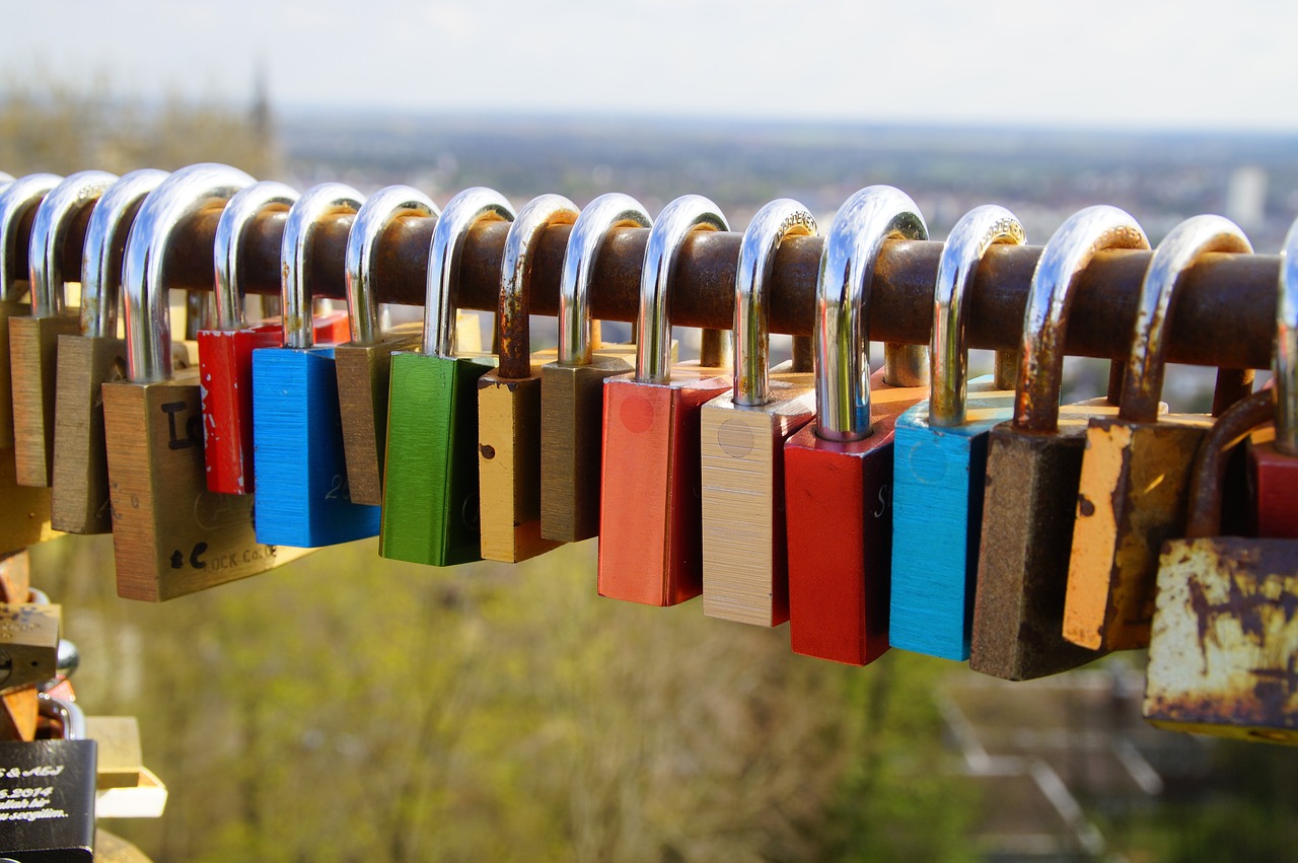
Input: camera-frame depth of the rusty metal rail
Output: 12.2 inches
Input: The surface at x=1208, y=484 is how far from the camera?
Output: 10.5 inches
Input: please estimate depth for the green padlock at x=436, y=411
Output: 12.9 inches
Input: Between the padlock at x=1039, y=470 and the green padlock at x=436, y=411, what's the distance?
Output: 4.2 inches
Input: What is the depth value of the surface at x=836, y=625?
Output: 11.8 inches
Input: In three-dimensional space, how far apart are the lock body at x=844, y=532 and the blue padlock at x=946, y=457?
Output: 0.8 inches
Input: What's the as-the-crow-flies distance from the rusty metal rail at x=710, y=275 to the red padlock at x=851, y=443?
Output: 1.5 inches
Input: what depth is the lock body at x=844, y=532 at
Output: 11.5 inches
